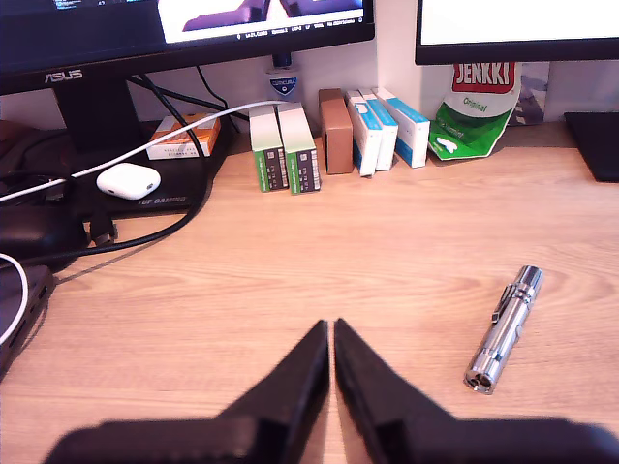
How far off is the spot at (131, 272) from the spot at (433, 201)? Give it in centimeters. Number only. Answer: 28.7
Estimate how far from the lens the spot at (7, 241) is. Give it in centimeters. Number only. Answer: 37.4
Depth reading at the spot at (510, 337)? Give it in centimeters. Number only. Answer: 27.1
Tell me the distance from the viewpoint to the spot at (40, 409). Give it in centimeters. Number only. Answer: 26.9
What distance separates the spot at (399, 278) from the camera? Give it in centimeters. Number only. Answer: 33.9
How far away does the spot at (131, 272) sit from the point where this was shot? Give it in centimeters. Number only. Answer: 37.8
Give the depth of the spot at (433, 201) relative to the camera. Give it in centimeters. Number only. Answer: 43.1
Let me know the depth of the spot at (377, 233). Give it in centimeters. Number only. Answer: 39.3
